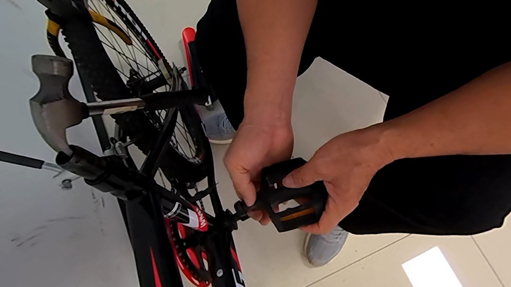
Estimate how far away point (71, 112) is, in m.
0.270
